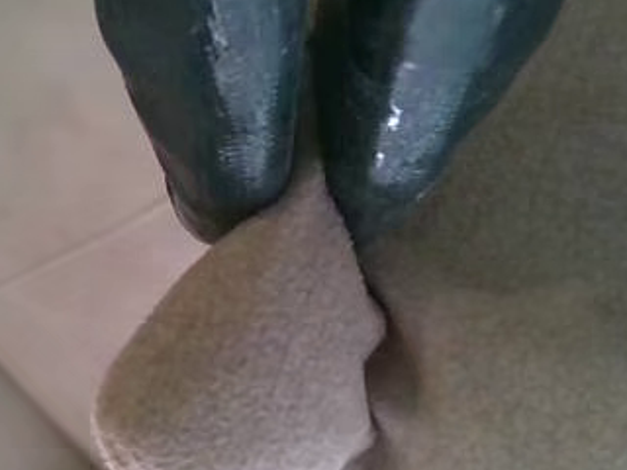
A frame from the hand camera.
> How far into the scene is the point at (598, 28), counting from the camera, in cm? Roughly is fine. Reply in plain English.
The depth of the point at (598, 28) is 10 centimetres.
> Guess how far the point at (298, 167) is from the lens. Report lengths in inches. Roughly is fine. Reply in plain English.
The depth of the point at (298, 167) is 3 inches.
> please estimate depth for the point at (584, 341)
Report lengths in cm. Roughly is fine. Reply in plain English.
The camera is separated from the point at (584, 341) by 10 centimetres.
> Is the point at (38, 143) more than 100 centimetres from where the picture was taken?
No.
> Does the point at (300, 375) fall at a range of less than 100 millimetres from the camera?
Yes.
